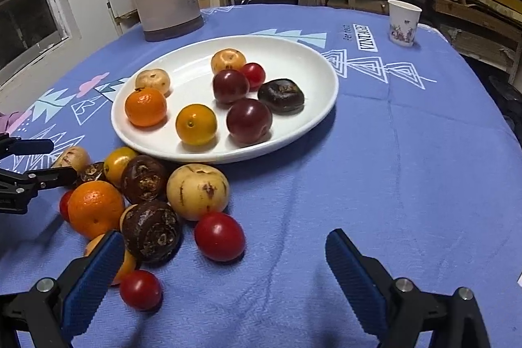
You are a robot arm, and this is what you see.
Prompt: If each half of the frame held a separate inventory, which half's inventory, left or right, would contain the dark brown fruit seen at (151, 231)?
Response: Left

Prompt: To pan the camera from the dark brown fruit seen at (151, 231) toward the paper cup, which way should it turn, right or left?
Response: Right

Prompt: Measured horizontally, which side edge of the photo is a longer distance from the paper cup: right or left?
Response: Left

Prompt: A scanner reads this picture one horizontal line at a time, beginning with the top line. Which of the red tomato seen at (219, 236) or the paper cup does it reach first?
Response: The paper cup

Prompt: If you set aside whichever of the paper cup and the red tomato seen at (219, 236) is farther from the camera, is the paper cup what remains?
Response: No

